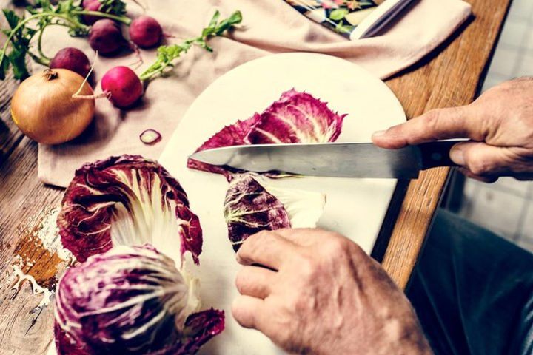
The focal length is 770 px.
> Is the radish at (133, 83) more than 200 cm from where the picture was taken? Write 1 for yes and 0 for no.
0
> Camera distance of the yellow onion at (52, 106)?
73.2 cm
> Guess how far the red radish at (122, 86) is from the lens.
76.2 cm
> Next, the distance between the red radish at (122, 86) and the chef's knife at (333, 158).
23.0 cm
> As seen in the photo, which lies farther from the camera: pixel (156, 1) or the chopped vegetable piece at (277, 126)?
Pixel (156, 1)
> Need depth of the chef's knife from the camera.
67.7 cm
